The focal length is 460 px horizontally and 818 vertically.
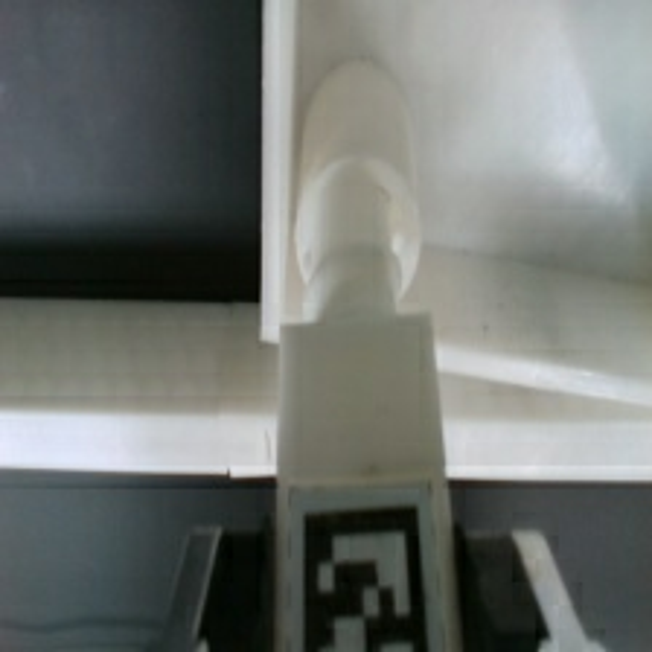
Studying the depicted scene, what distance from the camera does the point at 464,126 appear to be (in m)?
0.136

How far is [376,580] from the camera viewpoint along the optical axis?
0.234 feet

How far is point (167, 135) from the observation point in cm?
14.5

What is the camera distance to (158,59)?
0.134 m

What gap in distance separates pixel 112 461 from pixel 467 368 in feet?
0.410

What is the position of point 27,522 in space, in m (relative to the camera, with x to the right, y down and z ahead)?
(-0.165, 0.062, 0.251)

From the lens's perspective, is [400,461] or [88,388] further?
[88,388]

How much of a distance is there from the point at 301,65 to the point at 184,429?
0.080 meters

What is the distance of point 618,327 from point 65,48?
177 mm

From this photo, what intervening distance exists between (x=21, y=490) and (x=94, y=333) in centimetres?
11.1

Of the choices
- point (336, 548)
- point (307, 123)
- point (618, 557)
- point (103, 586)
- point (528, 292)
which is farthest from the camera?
point (103, 586)

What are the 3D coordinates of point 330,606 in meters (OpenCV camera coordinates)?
(0.000, 0.025, 0.070)

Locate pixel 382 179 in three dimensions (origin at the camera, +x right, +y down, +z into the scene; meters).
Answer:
(0.011, -0.016, 0.094)

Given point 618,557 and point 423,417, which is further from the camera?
point 618,557

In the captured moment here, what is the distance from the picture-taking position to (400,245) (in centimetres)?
9.7

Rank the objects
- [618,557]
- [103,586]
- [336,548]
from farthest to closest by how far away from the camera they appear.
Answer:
[103,586] > [618,557] > [336,548]

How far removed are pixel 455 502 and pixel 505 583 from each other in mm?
166

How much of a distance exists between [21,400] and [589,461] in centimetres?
19.6

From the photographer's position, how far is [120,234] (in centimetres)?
16.2

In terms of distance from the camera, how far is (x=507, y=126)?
136 millimetres

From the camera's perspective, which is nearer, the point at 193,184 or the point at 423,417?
the point at 423,417

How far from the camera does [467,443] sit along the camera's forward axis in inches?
6.17

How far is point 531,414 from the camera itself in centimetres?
15.4
